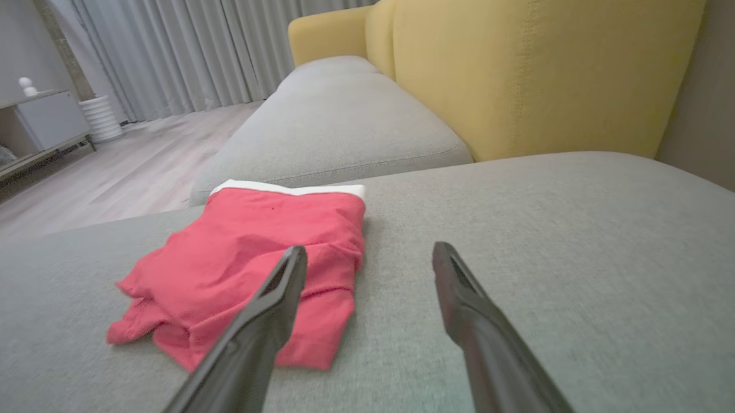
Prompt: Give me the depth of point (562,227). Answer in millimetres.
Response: The depth is 265 mm.

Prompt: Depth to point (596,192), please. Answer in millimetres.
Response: Roughly 311 mm from the viewpoint.

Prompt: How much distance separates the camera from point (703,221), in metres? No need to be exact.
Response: Somewhere near 0.25 m.

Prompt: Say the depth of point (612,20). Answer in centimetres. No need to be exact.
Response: That's 44 cm.

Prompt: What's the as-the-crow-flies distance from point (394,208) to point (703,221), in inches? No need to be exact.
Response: Just about 11 in.

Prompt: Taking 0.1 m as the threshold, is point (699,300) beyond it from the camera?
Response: yes

